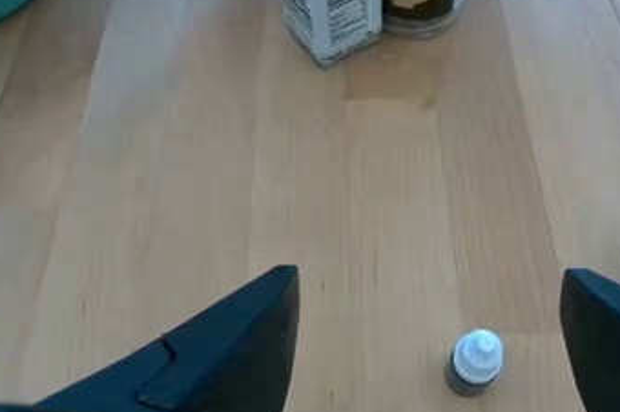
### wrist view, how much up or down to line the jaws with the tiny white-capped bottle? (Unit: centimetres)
down: 7.5 centimetres

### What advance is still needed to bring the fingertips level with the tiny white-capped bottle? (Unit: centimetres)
8.1 centimetres

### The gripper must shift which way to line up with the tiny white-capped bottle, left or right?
right

